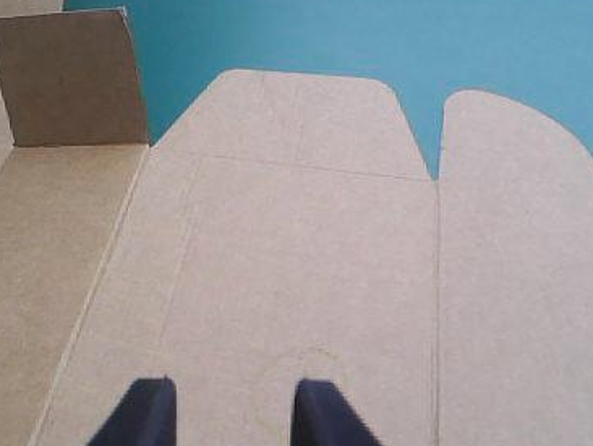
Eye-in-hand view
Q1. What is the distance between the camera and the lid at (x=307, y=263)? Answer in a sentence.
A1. In camera coordinates, the lid at (x=307, y=263) has a depth of 45.8 centimeters.

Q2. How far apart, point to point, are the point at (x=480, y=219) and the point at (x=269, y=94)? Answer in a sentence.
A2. The real-world distance between the point at (x=480, y=219) and the point at (x=269, y=94) is approximately 17.6 centimeters.

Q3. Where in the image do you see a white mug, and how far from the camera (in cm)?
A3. The camera can't see the white mug from here.

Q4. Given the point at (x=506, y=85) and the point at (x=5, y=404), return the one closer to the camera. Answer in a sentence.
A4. The point at (x=506, y=85) and the point at (x=5, y=404) differ in depth, and the closer of them is the point at (x=5, y=404).

